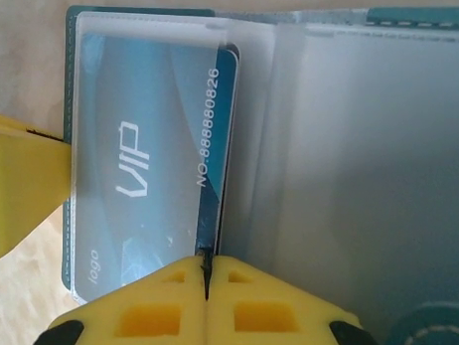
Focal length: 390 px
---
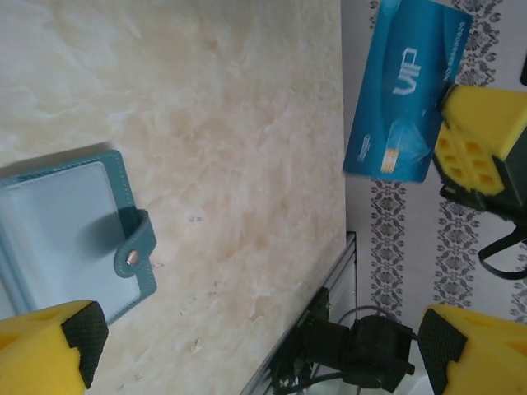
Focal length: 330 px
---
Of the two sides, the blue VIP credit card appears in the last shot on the right.
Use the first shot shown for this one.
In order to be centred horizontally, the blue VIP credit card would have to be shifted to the right.
